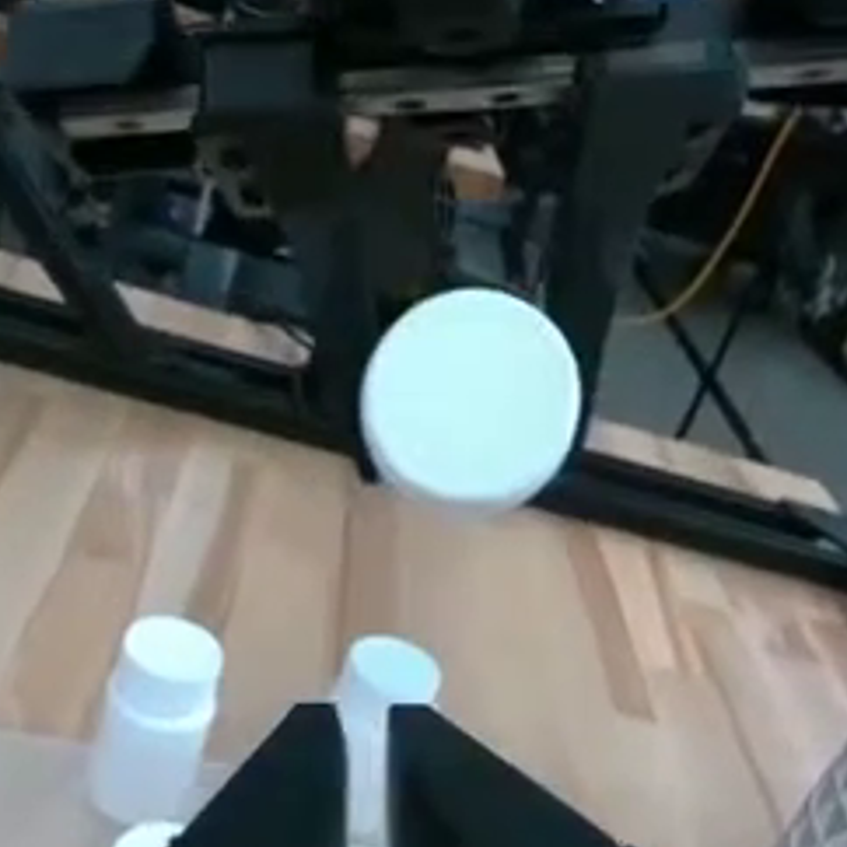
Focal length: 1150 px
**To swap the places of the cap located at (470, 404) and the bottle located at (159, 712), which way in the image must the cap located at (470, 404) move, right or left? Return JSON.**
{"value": "left"}

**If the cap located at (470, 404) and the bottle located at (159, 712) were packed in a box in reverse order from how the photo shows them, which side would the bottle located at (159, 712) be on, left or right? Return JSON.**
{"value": "right"}

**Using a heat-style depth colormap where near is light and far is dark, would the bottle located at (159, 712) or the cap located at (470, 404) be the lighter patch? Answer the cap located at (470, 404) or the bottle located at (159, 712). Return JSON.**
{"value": "the cap"}

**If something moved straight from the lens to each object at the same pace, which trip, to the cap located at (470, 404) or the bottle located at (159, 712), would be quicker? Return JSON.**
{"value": "the cap"}

